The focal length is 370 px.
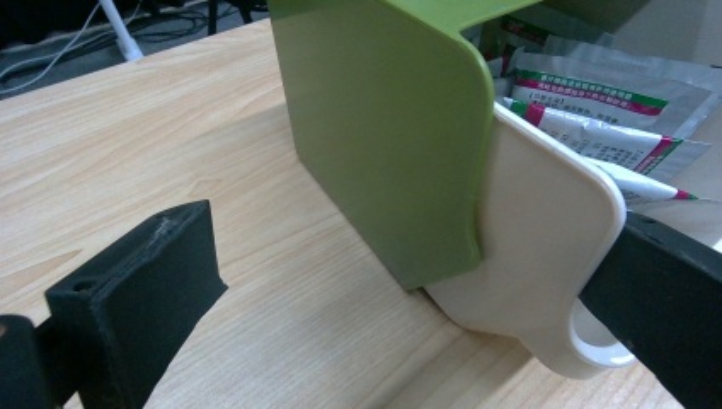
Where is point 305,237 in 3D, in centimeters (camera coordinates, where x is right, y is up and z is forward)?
(-3.1, -1.8, 20.6)

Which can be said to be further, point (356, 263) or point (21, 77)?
point (21, 77)

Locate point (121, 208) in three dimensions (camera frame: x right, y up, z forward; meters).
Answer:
(-0.144, -0.002, 0.221)

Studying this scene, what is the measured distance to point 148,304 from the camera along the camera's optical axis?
6.7 cm

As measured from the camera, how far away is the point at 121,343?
6.0 centimetres

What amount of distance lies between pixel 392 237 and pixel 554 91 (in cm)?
9.7

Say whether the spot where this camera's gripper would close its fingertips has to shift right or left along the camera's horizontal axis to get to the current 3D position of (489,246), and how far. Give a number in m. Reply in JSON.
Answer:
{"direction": "right", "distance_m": 0.026}

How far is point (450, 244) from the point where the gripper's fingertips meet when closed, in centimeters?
2.3

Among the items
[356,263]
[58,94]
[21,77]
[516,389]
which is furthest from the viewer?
[21,77]

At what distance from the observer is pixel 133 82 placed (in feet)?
1.01

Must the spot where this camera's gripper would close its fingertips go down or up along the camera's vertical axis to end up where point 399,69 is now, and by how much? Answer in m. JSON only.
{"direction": "up", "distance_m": 0.047}

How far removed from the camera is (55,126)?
27.2 centimetres

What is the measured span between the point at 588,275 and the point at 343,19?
0.10 metres

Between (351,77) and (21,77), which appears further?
(21,77)

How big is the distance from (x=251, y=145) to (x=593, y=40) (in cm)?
20.7

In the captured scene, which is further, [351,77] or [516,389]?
[516,389]

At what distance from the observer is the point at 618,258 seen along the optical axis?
0.07 meters

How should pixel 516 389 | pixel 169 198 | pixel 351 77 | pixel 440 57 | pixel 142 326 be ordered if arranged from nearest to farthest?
pixel 142 326 → pixel 440 57 → pixel 351 77 → pixel 516 389 → pixel 169 198

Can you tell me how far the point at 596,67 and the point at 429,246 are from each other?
10.9cm

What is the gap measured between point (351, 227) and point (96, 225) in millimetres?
149

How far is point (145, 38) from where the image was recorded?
1.63 metres

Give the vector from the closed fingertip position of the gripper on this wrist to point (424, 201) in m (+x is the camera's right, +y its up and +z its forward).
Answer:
(0.012, 0.008, 0.014)

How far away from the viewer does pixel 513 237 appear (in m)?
0.09

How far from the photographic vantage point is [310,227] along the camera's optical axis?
0.690ft

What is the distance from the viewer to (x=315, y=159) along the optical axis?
0.695 feet

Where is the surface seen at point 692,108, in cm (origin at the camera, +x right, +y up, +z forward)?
(13.2, 3.8, 14.6)

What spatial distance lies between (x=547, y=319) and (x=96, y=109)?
0.33 m
